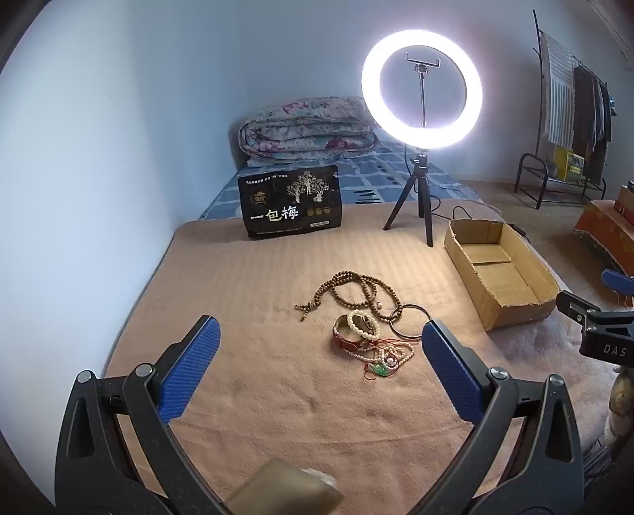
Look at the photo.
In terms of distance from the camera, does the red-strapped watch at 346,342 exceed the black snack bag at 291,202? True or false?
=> False
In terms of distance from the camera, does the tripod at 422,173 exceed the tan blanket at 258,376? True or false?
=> True
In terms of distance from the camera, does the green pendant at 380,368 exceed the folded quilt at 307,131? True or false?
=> False
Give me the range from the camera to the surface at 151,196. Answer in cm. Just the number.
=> 51.0
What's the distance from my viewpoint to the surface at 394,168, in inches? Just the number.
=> 40.4
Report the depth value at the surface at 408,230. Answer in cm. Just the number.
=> 57.5
